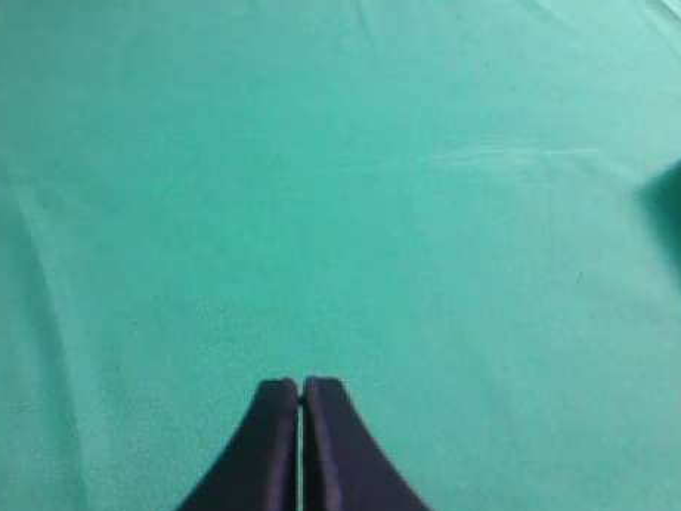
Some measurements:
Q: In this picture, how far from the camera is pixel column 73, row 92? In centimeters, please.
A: 44.5
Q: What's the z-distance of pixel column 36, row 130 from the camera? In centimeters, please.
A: 41.5
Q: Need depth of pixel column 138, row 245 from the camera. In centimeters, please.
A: 34.6
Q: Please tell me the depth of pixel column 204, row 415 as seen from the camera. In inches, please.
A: 10.9
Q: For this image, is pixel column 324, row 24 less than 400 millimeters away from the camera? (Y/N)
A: N.
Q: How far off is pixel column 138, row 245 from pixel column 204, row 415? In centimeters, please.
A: 10.7
